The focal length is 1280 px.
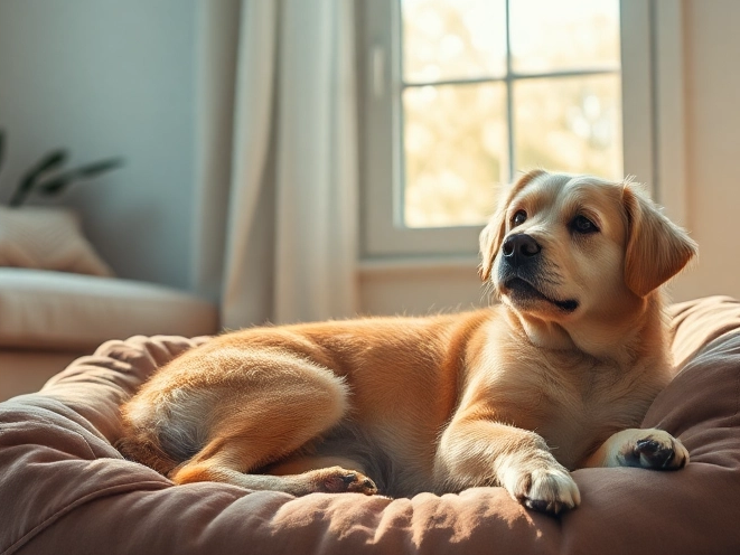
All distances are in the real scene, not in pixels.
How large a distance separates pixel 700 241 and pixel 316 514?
9.78 feet

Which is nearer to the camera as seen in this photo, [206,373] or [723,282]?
[206,373]

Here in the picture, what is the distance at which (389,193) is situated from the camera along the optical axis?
4661 millimetres

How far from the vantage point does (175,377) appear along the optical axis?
2169mm

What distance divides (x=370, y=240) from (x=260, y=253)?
41 cm

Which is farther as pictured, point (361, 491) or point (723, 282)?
point (723, 282)

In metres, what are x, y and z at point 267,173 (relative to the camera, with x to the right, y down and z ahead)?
(-0.38, -0.38, 4.65)

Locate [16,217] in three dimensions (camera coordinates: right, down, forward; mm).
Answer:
(-1259, -213, 4507)

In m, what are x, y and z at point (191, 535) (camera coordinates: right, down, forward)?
(-0.21, 0.31, 1.51)

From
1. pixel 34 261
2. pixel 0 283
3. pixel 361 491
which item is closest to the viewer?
pixel 361 491

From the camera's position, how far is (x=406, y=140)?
4689 millimetres

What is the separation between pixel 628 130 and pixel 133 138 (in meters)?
1.95

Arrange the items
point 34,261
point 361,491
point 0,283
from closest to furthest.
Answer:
point 361,491
point 0,283
point 34,261

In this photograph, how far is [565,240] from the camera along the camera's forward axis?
6.55ft

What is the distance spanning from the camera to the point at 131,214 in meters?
5.05

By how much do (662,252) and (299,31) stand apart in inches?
109

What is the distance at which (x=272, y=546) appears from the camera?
1.48 meters

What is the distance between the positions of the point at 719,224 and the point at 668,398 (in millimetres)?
2478

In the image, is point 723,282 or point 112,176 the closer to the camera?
point 723,282

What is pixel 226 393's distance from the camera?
2.11 meters

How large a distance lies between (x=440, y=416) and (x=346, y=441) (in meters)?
0.17

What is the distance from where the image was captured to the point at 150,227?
5.02 m

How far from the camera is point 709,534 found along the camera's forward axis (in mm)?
1540
